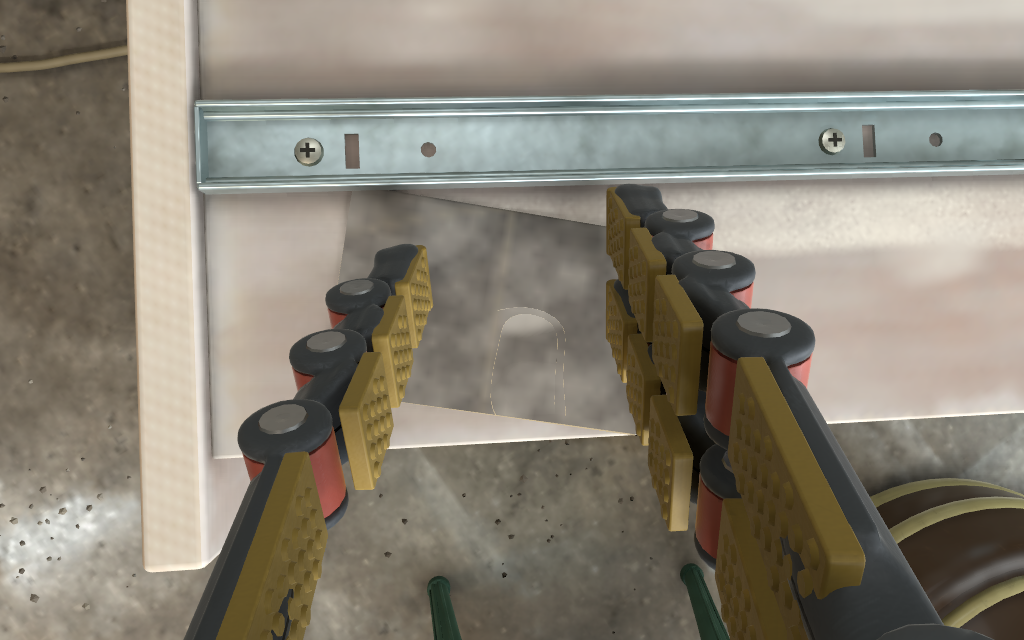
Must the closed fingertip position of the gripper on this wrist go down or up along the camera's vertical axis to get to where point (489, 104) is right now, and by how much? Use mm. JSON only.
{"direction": "up", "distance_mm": 59}

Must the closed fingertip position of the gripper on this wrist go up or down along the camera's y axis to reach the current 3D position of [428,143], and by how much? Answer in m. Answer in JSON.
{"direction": "up", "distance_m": 0.049}

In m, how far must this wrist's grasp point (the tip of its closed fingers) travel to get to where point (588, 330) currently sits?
0.045

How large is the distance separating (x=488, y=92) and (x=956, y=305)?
0.163 metres

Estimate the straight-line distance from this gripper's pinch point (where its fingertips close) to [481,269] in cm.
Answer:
3.9

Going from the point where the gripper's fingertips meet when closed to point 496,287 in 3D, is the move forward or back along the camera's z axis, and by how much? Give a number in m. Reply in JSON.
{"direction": "forward", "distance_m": 0.036}

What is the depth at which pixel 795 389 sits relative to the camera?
89mm

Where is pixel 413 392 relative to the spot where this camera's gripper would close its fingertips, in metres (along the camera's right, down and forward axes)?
(-0.031, 0.026, 0.033)

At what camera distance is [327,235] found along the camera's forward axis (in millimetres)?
202

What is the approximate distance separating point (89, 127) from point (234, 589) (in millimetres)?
984

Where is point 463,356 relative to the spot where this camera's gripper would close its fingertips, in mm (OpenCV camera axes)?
(-16, 15, 35)

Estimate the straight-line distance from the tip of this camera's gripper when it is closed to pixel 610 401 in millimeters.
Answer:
56

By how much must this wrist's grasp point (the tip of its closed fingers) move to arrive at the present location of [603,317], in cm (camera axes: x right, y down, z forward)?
(2.6, 0.4, 3.9)

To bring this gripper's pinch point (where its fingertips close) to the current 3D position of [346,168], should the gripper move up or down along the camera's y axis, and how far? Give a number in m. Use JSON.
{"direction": "up", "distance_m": 0.041}

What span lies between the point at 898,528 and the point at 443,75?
0.927 meters

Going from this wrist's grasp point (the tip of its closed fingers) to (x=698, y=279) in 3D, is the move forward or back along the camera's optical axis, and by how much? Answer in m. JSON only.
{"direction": "back", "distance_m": 0.048}

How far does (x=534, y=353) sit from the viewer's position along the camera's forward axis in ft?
0.676

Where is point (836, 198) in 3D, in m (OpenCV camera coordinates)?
(0.102, -0.038, 0.216)

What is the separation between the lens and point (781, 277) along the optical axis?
0.214m

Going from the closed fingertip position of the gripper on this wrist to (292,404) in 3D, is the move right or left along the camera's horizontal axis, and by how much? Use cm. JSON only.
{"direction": "left", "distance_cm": 3.8}
